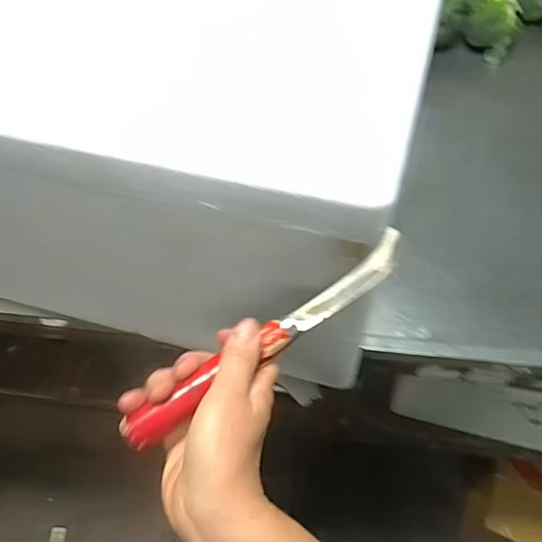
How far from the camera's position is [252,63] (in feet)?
2.405

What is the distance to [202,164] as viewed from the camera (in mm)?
783

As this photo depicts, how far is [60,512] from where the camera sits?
4.075ft

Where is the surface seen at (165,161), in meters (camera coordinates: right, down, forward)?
(-0.166, -0.172, 0.762)

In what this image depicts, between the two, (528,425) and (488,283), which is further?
(528,425)

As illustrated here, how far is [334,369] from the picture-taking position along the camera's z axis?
1.785ft

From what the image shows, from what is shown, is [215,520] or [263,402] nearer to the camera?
[215,520]

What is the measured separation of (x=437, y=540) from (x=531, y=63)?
3.756 ft

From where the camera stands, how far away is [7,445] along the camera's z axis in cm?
131.0

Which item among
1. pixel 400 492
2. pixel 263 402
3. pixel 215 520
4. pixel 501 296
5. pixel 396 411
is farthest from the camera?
pixel 400 492

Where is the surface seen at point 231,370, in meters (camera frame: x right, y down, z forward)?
(-0.023, 0.059, 0.280)

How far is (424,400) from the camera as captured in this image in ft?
2.802

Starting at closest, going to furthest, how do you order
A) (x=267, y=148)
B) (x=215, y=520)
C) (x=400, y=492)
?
(x=215, y=520) < (x=267, y=148) < (x=400, y=492)

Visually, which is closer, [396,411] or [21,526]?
[396,411]

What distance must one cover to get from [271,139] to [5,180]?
15.25 inches

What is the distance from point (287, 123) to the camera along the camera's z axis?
758 millimetres

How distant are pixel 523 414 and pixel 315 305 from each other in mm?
622

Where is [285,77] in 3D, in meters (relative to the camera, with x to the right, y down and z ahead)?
(0.022, -0.295, 0.733)

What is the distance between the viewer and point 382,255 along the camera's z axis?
35.3 cm

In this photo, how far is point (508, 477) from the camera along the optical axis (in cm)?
107.4

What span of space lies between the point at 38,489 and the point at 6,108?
105.0 cm

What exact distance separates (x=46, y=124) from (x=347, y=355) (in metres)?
0.517

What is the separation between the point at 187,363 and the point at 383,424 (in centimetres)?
74.1
